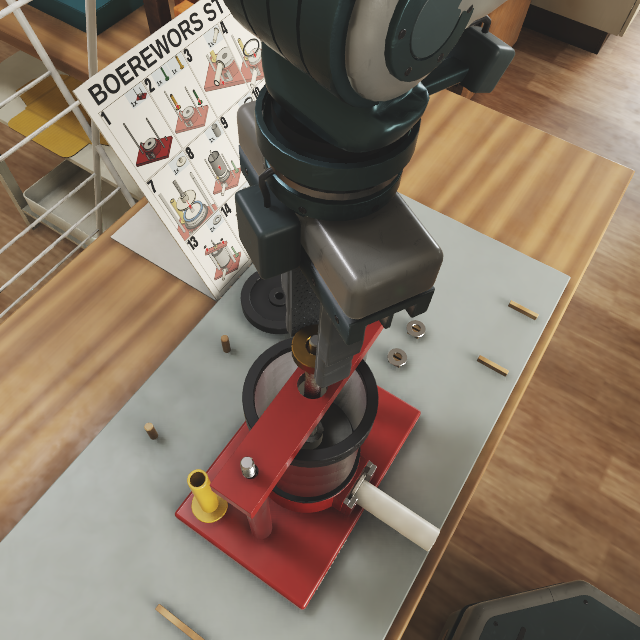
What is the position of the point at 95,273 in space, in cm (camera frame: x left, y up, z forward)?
(30.8, 6.4, 79.2)

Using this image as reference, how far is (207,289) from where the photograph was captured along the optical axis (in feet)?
2.568

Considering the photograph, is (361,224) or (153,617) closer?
(361,224)

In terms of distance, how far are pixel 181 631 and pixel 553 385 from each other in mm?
1353

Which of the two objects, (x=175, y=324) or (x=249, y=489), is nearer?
(x=249, y=489)

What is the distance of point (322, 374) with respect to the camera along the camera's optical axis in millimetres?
388

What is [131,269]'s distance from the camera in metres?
0.798

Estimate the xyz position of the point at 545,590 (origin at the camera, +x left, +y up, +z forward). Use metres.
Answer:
(-0.442, -0.530, 1.132)

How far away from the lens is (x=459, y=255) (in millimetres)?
820

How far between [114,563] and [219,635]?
13.0 cm

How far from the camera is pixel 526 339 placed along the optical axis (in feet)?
2.468

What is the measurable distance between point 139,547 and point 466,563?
1.018 m

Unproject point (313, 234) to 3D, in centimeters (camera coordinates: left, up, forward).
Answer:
(0.3, 3.8, 25.7)

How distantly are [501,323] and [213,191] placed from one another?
0.413m

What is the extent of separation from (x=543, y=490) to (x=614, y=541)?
197 mm

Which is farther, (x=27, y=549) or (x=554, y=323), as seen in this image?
(x=554, y=323)

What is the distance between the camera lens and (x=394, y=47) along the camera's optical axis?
0.173 metres

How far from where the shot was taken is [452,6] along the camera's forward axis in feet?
0.585

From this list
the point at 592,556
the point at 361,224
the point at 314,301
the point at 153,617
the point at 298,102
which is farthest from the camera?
the point at 592,556

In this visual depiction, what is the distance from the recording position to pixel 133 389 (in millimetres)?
706

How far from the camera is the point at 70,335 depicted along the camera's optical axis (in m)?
0.741

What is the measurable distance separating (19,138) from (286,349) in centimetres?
200.3

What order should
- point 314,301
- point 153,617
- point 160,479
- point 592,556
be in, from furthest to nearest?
point 592,556
point 160,479
point 153,617
point 314,301
